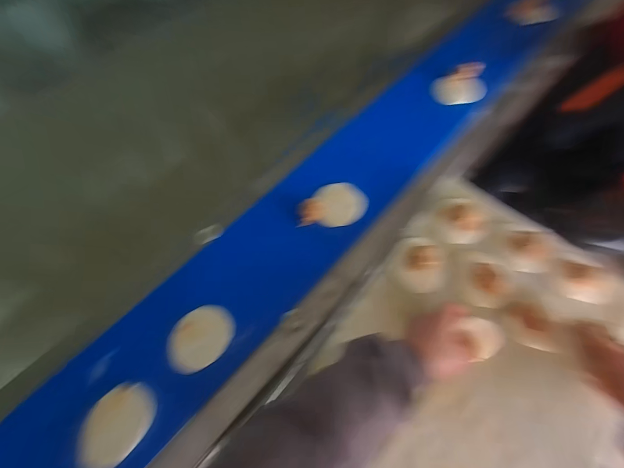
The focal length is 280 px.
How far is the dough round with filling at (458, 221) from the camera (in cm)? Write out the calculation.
Edges: (435, 221), (488, 221)
Physical span: about 9.7 cm
Span in pixels = 488 - 435 = 53 px
Distance from the camera = focal length * physical span / span in pixels = 280 * 9.7 / 53 = 51.2 cm
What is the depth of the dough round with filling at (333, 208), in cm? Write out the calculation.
Edges: (298, 209), (369, 201)
Physical span: about 13.9 cm
Span in pixels = sqrt((369 - 298)^2 + (209 - 201)^2) = 71 px
Distance from the camera = focal length * physical span / span in pixels = 280 * 13.9 / 71 = 54.8 cm
